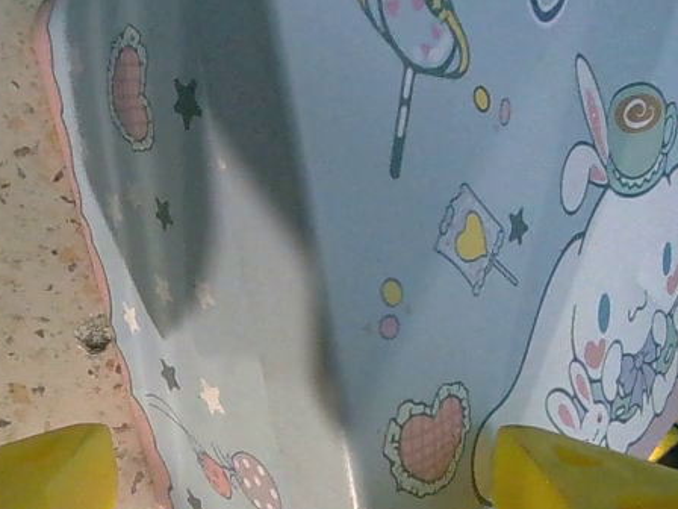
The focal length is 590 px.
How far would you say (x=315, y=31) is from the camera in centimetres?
6.2

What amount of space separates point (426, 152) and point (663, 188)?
0.085 meters

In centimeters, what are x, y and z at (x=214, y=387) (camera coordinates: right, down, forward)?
(-2.0, 2.1, 9.2)

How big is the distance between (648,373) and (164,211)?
116mm

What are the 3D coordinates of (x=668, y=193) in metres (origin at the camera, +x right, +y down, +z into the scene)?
(0.073, -0.014, 0.137)

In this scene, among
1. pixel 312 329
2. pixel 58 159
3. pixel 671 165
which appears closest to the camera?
pixel 312 329

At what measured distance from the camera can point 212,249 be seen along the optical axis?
78 millimetres

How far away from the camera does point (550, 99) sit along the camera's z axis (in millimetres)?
95

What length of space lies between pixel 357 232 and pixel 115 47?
47 mm

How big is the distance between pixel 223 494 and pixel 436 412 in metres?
0.046

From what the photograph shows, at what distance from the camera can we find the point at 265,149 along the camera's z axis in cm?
6.5

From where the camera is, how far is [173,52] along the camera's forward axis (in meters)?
0.072

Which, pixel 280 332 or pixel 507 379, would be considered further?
pixel 507 379

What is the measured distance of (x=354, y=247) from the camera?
6.8 cm

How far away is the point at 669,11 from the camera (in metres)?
0.126

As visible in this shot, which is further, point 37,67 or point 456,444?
point 37,67

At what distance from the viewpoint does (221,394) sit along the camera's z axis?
0.298 ft

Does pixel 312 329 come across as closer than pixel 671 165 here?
Yes

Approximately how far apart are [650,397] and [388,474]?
3.70 inches

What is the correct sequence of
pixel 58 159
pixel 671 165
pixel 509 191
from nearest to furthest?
pixel 509 191 → pixel 58 159 → pixel 671 165

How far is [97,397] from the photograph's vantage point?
4.86 inches

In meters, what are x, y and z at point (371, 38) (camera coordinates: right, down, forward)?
(0.004, -0.025, 0.067)
